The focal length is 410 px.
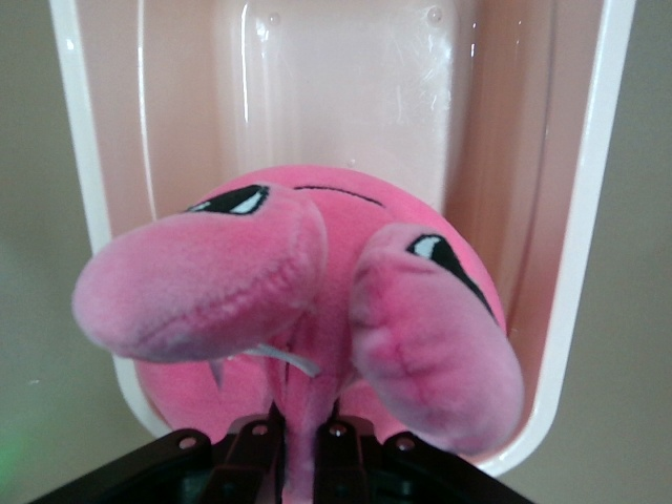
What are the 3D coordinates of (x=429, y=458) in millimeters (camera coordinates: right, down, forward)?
(24, 53, 104)

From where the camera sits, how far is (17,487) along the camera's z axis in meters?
0.466

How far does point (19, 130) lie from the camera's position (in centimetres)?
34.1

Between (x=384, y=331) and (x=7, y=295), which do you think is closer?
(x=384, y=331)

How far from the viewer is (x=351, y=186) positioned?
152 millimetres

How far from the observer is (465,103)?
0.286 metres

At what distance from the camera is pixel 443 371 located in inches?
4.30

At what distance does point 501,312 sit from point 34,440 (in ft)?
1.715

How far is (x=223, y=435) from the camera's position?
0.515ft

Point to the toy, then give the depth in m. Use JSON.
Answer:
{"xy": [315, 285], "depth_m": 0.126}

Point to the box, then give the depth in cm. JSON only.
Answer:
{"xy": [347, 84], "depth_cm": 29.4}

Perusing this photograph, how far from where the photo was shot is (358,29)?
11.14 inches

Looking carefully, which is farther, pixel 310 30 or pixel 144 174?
pixel 310 30

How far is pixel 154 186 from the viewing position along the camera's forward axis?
22.4 cm

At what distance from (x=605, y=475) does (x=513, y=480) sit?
0.081m

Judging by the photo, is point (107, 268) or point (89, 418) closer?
point (107, 268)

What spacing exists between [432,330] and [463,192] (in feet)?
0.685

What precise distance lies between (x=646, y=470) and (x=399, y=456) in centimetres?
39.8

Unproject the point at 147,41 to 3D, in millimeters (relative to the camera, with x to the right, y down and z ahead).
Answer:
(-100, -111, 210)
